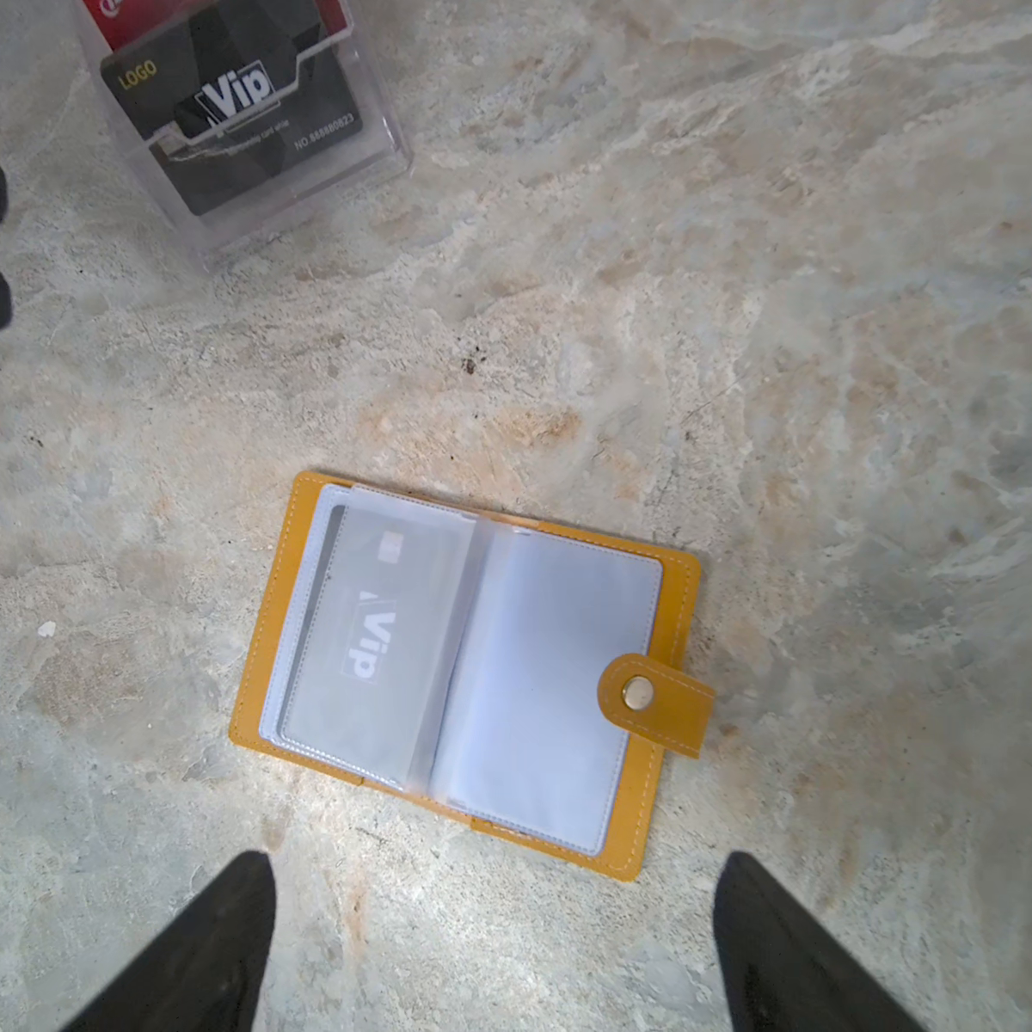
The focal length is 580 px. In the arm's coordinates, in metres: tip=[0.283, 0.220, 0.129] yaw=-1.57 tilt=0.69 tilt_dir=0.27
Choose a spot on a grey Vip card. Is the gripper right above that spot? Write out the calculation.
Grey Vip card: at (376, 635)
Spot straight below the gripper: (544, 778)
Gap right in the image ≈ -0.061 m
Gap up in the image ≈ 0.047 m
Image right, in the arm's axes = (cos(yaw), sin(yaw)) = (cos(-1.57), sin(-1.57)) = (0.001, -1.000)
Image up, in the arm's axes = (-sin(yaw), cos(yaw)) = (1.000, 0.001)
Move = gap right · image right + gap up · image up = -0.061 · (0.001, -1.000) + 0.047 · (1.000, 0.001) = (0.047, 0.061) m
New position = tip + move = (0.283, 0.220) + (0.047, 0.061) = (0.330, 0.281) m
Length of the move = √(0.047² + 0.061²) = 0.077 m
Lined up (within 0.02 m)? 0.077 ≥ 0.02, so no
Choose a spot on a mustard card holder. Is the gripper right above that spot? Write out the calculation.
Mustard card holder: at (471, 678)
Spot straight below the gripper: (544, 778)
Gap right in the image ≈ -0.025 m
Gap up in the image ≈ 0.032 m
Image right, in the arm's axes = (cos(yaw), sin(yaw)) = (cos(-1.57), sin(-1.57)) = (0.001, -1.000)
Image up, in the arm's axes = (-sin(yaw), cos(yaw)) = (1.000, 0.001)
Move = gap right · image right + gap up · image up = -0.025 · (0.001, -1.000) + 0.032 · (1.000, 0.001) = (0.032, 0.025) m
New position = tip + move = (0.283, 0.220) + (0.032, 0.025) = (0.315, 0.245) m
Length of the move = √(0.032² + 0.025²) = 0.041 m
Lined up (within 0.02 m)? 0.041 ≥ 0.02, so no
